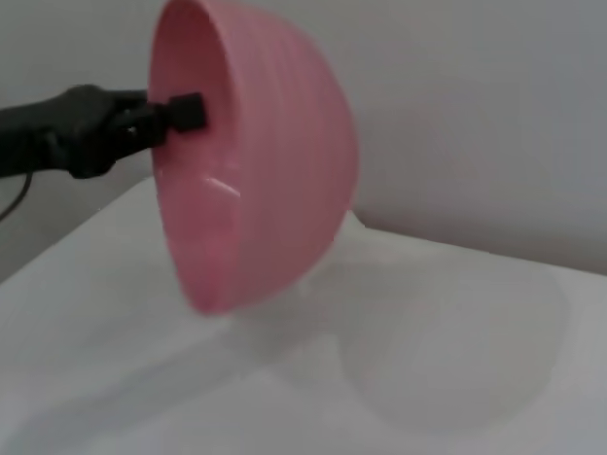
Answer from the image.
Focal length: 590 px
Taking depth into account, what's the distance between point 417,235 and point 151,328?
(A) 3.1 inches
(B) 1.8 inches
(C) 9.9 inches
(D) 5.6 inches
Answer: (C) 9.9 inches
Taking depth into account, what's the distance between point 48,43 and point 477,69?
(A) 21.1 inches
(B) 12.3 inches
(C) 62.3 inches
(D) 36.3 inches
Answer: (A) 21.1 inches
Taking depth into account, what's the distance between point 17,288 and point 482,107?
(A) 21.4 inches
(B) 10.2 inches
Answer: (A) 21.4 inches
point 482,107 or point 151,328 nearer to camera
(A) point 151,328
(B) point 482,107
Answer: (B) point 482,107
Which is closer to the camera if you compare point 477,69 and point 48,43?
(A) point 48,43
(B) point 477,69
Answer: (B) point 477,69
does point 17,288 exceed 40 inches in distance from the camera
(A) Yes
(B) No
Answer: (B) No
How far is point 504,109 from me, looking through this camera?
(A) 15.1 inches
(B) 7.5 inches
Answer: (A) 15.1 inches
At what distance from the camera does point 417,235 appear?
(A) 11.2 inches
(B) 6.0 inches
(C) 20.9 inches
Answer: (C) 20.9 inches
